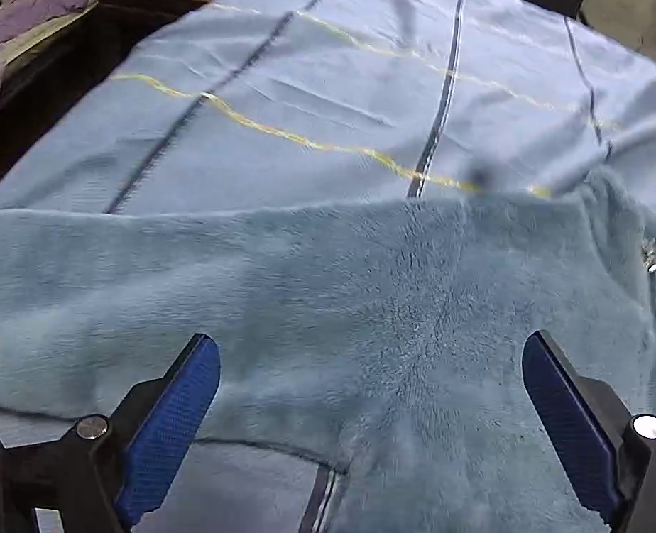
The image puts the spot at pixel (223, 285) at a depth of 19.6 cm.
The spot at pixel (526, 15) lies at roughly 47.3 cm from the camera.
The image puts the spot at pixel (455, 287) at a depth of 21.2 cm.
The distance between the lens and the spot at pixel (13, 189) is 21.8 cm.
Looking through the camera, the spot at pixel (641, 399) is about 19.0 cm away.
